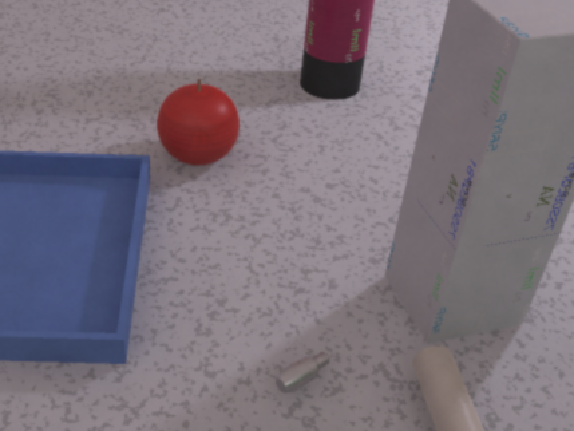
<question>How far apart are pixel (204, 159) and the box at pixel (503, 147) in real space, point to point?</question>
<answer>276 mm.</answer>
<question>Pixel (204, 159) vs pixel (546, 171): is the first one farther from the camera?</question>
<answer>Yes.</answer>
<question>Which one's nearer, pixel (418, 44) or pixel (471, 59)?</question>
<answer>Pixel (471, 59).</answer>
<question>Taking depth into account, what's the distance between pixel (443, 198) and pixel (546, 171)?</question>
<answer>59 mm.</answer>
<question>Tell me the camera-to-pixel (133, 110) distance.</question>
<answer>717 mm.</answer>
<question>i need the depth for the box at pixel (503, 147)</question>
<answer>427 mm.</answer>
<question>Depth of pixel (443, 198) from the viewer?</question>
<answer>473 mm.</answer>
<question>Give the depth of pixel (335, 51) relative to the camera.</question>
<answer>730 mm.</answer>
